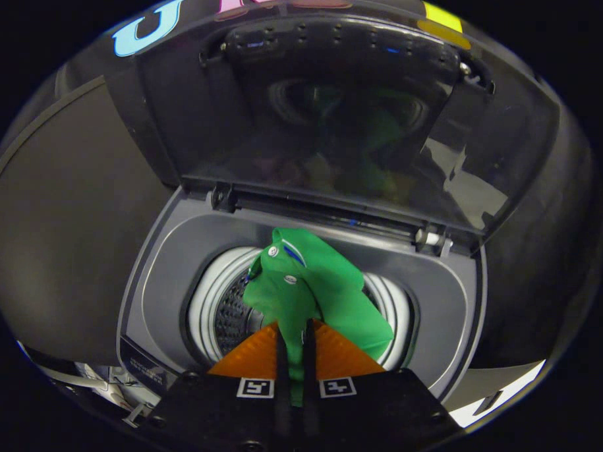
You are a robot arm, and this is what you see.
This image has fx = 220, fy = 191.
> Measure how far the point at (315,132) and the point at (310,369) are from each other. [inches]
It's about 7.2 inches.
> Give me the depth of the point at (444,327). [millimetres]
Roughly 170 millimetres.
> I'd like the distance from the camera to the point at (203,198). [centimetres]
Somewhere near 26.9 centimetres.
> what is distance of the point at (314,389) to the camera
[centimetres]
It's roughly 5.8 centimetres from the lens.
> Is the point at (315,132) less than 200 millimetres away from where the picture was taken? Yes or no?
yes
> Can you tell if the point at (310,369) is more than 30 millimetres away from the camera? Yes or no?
yes
